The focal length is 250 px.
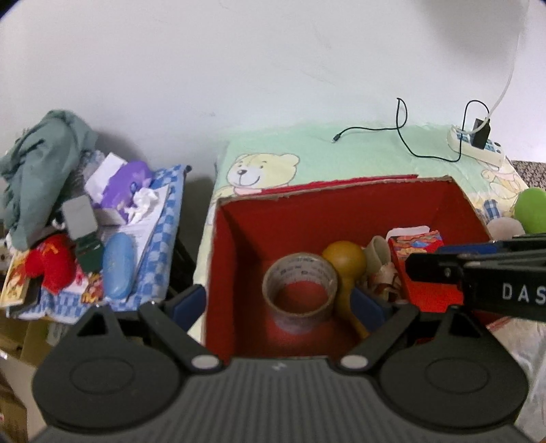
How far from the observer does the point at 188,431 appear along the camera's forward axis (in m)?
0.035

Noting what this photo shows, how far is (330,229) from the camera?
0.319 meters

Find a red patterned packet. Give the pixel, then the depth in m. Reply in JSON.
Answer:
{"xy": [416, 245], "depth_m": 0.307}

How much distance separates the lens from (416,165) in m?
0.477

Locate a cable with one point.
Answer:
(400,123)

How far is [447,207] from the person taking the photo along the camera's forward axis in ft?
0.930

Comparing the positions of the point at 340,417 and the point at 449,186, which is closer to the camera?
the point at 340,417

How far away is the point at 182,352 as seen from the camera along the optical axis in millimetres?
63

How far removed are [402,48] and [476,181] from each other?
1.068 ft

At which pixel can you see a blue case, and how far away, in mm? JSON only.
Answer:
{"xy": [118, 266], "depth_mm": 361}

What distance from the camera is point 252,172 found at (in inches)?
20.44

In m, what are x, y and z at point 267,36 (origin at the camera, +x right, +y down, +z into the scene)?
(-0.035, -0.419, 0.440)

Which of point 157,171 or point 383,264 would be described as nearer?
point 383,264

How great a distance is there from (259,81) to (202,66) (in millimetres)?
145

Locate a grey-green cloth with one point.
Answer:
(41, 164)

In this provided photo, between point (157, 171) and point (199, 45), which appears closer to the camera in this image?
point (199, 45)

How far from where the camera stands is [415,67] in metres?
0.435

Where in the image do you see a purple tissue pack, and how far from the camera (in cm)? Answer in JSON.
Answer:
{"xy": [126, 184], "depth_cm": 47.2}

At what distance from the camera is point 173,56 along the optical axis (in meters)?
0.473

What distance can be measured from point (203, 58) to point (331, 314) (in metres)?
0.591

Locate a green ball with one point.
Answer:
(531, 210)

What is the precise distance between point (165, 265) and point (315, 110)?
482 millimetres

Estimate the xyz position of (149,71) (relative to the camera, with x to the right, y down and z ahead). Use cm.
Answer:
(-33.7, -39.8, 48.7)
